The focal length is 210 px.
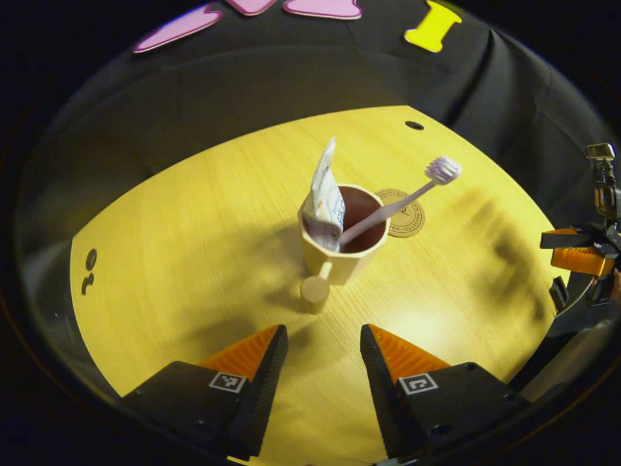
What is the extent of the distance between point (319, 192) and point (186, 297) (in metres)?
0.220

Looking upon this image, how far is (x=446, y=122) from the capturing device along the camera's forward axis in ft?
1.931

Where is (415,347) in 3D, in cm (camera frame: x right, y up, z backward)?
(6.3, -8.0, -9.7)

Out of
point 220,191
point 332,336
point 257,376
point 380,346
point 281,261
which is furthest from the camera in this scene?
point 220,191

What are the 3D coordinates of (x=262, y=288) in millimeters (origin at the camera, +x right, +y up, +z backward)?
(-55, -71, -224)

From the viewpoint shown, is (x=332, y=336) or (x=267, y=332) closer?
(x=267, y=332)

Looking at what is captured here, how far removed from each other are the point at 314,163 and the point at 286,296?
0.818ft

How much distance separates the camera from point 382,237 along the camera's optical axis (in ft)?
0.496

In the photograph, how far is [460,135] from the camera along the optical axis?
0.591 metres

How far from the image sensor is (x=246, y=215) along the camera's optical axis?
0.280 meters

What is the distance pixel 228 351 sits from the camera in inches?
3.83

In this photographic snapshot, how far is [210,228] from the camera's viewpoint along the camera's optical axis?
26.8 centimetres

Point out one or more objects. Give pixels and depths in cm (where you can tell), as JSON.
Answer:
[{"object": "round brown coaster", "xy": [406, 217], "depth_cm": 27.2}, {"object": "beige faceted cup", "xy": [340, 249]}, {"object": "white toothpaste tube", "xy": [323, 197], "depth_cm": 12.9}]

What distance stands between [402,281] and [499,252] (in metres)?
0.205

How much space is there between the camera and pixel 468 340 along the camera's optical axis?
17.2 cm

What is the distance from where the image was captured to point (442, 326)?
188 mm

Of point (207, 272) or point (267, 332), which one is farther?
point (207, 272)

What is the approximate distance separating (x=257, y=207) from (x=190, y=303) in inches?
6.85
